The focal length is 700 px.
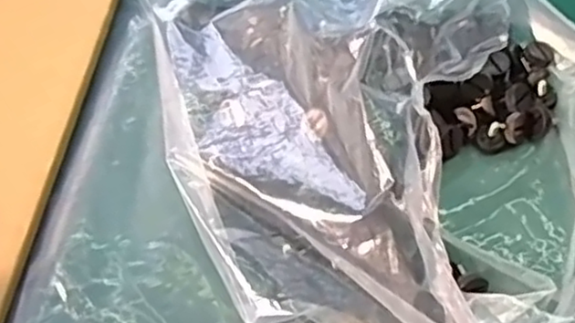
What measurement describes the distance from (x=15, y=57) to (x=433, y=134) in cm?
24.9

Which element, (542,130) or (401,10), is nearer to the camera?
(401,10)

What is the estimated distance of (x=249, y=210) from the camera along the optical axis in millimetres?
334

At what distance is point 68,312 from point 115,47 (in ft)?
0.542

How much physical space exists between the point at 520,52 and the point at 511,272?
0.129 m

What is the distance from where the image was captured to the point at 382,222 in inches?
10.91

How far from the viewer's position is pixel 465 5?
321mm

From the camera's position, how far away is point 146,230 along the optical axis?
0.357 meters

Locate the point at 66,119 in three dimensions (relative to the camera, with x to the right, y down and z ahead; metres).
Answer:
(-0.120, -0.022, 0.393)

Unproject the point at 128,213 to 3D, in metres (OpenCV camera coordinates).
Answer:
(-0.081, 0.027, 0.362)

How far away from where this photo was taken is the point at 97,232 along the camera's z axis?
35.4 cm

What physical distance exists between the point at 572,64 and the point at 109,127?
0.257 meters

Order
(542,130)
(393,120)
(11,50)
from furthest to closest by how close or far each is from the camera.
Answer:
(11,50) → (542,130) → (393,120)

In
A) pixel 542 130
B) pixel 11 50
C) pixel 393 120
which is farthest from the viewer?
pixel 11 50

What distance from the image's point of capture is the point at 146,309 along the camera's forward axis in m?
0.334

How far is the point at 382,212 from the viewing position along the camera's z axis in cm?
27.7

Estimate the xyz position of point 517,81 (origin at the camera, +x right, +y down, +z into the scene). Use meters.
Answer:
(0.128, -0.044, 0.390)

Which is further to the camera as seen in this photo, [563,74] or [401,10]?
[563,74]

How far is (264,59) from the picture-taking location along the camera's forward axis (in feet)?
1.277

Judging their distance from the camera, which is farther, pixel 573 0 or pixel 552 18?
pixel 573 0

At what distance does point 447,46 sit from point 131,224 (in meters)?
0.177

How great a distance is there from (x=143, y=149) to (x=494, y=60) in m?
0.194

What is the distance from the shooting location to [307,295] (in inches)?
12.57
